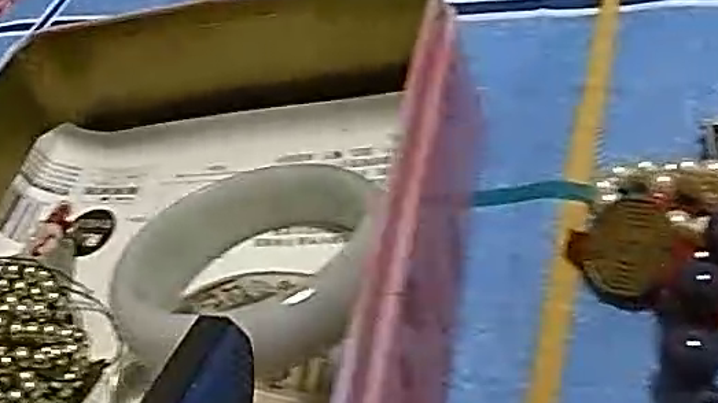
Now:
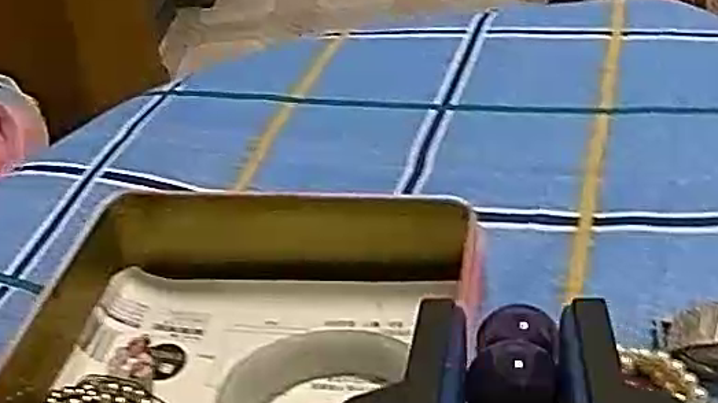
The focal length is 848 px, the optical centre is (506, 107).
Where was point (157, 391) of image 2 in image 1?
[72, 269]
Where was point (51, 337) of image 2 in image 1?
out of view
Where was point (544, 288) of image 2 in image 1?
[560, 88]
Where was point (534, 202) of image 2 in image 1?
out of view
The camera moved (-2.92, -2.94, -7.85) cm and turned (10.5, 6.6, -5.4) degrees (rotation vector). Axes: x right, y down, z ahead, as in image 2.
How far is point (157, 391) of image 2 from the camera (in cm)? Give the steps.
Same point in image 1: (72, 269)
Lens distortion: too large to triangulate
Estimated depth ~ 27.1 cm
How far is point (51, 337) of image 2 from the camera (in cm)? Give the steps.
Same point in image 1: out of view, so can't triangulate
Estimated depth ~ 25.6 cm
